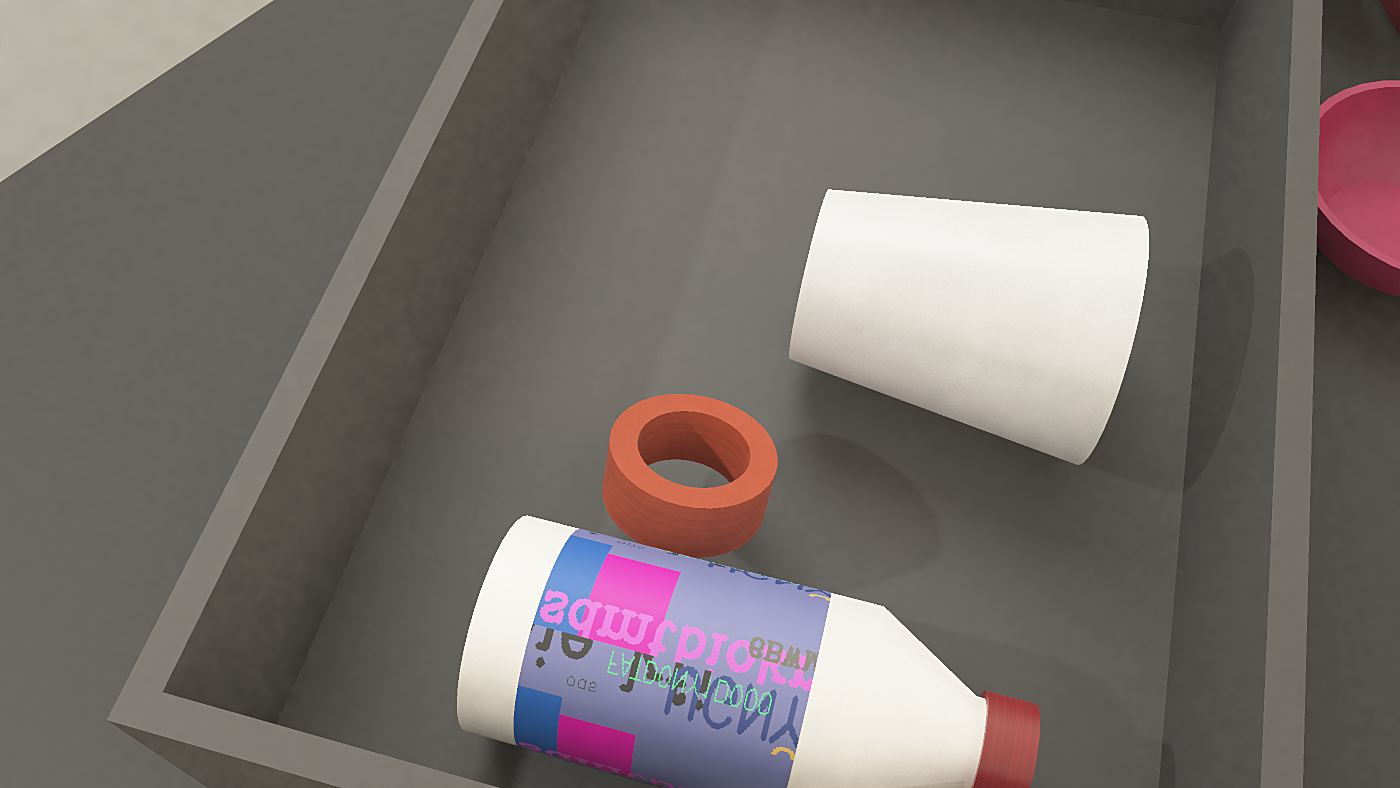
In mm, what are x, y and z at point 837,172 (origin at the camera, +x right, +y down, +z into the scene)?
(50, -81, 451)

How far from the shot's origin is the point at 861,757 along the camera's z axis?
0.964 ft

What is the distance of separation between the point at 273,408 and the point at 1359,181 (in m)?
0.38

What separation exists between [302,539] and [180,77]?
0.757ft

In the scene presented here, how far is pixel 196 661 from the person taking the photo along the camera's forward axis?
29.4cm

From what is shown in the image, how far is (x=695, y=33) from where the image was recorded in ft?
1.59

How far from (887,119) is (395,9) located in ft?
0.66

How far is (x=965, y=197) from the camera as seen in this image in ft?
1.46

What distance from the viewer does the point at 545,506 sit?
38.4cm

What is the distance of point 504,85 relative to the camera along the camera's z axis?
41.2 cm

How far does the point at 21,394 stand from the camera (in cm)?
40.5

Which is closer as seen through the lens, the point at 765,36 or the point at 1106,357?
the point at 1106,357

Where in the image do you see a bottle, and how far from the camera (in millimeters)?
(718, 676), 299 millimeters

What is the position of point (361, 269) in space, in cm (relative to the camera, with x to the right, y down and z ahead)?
(-9.3, -3.4, 34.0)

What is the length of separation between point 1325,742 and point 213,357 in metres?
0.36

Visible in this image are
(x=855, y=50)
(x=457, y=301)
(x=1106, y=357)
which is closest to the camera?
(x=1106, y=357)

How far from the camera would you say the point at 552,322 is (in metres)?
0.42

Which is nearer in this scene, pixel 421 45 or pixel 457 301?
pixel 457 301
